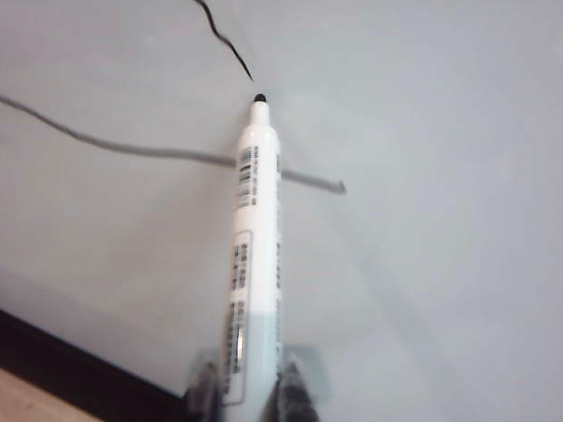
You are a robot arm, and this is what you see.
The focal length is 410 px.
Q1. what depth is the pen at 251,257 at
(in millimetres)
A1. I'd say 107 millimetres.

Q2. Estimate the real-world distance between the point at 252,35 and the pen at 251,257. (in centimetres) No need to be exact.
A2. approx 9 centimetres

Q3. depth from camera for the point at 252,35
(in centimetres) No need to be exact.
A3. I'd estimate 16 centimetres.

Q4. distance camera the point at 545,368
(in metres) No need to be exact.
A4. I'd estimate 0.18 metres.

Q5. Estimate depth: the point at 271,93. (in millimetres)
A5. Roughly 164 millimetres.

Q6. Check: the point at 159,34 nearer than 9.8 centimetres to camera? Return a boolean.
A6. false

